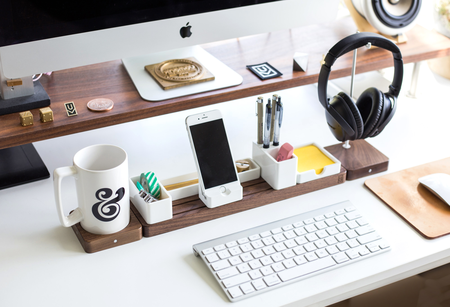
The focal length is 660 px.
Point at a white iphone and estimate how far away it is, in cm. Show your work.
Location: (213, 159)
Edge pixels: (203, 112), (223, 204)
Size in pixels = sqrt((223 - 203)^2 + (204 - 112)^2) = 94 px
True size ≈ 14.5 cm
Depth = focal length * true size / size in pixels = 660 * 14.5 / 94 = 101.8 cm
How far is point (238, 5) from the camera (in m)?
1.14
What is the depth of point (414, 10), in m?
1.30
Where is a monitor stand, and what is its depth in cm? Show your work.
Location: (181, 53)
Edge pixels: (128, 74), (238, 73)
Size in pixels = sqrt((238 - 128)^2 + (74 - 73)^2) = 110 px
True size ≈ 19.6 cm
Depth = focal length * true size / size in pixels = 660 * 19.6 / 110 = 117.6 cm
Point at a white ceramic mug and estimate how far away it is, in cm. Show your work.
Location: (97, 189)
Edge pixels: (96, 233), (99, 144)
Size in pixels = sqrt((99 - 96)^2 + (233 - 144)^2) = 89 px
True size ≈ 12.9 cm
Depth = focal length * true size / size in pixels = 660 * 12.9 / 89 = 95.7 cm
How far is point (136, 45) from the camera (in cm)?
109.2
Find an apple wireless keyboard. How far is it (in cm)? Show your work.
Location: (289, 250)
Edge pixels: (210, 269), (373, 228)
Size in pixels = sqrt((373 - 210)^2 + (269 - 228)^2) = 168 px
True size ≈ 24.4 cm
Depth = focal length * true size / size in pixels = 660 * 24.4 / 168 = 95.9 cm
